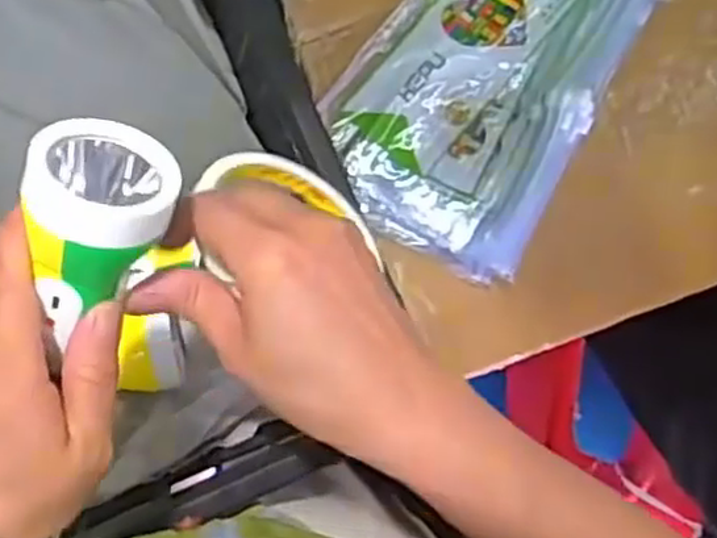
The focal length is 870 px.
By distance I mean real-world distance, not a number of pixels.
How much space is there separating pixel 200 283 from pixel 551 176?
0.32 meters

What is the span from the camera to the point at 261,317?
0.30 m

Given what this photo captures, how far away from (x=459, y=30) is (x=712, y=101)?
0.18m

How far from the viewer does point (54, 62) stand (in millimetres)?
550

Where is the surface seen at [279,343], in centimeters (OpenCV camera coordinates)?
(-2.8, 2.5, 29.9)

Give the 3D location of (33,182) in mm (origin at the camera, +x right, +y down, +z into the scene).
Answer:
(-109, -29, 277)

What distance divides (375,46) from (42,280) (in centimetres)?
34.7

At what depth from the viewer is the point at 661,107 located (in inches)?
25.03

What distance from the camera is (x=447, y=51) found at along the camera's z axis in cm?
59.0

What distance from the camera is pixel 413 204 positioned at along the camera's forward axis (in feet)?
1.92

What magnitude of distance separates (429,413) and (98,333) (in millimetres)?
118

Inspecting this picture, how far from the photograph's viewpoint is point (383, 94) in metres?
0.58

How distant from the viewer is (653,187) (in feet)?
2.10

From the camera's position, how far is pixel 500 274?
0.59m

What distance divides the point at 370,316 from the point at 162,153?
9.2cm

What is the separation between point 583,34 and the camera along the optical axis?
23.62 inches

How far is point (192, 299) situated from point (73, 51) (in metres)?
0.31

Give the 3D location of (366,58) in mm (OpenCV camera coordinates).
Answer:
(4, -142, 581)
